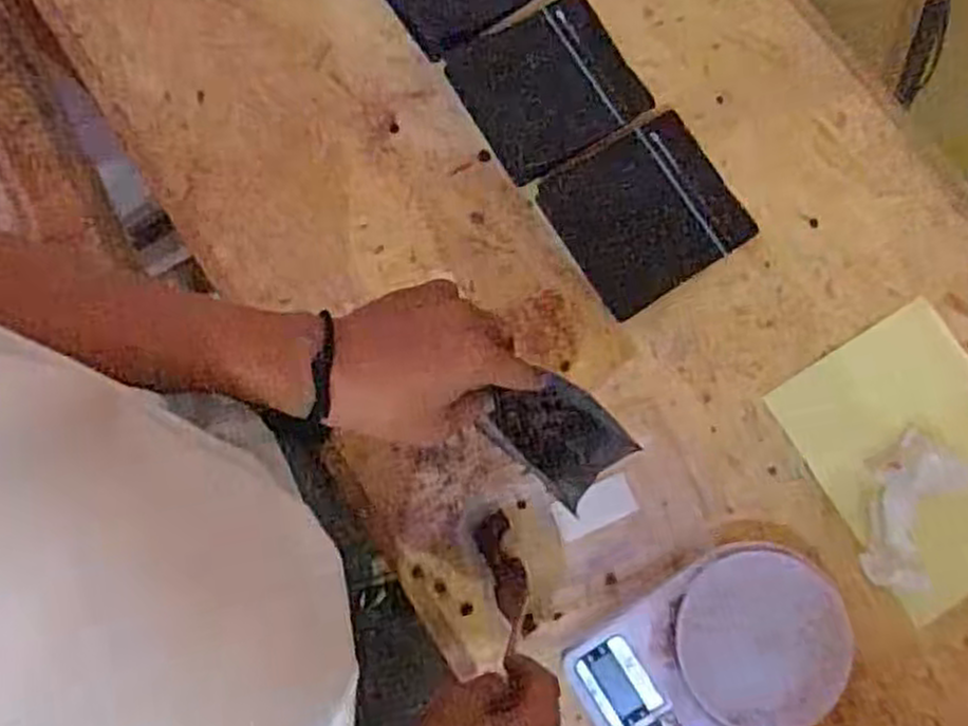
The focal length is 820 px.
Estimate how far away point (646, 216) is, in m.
0.696
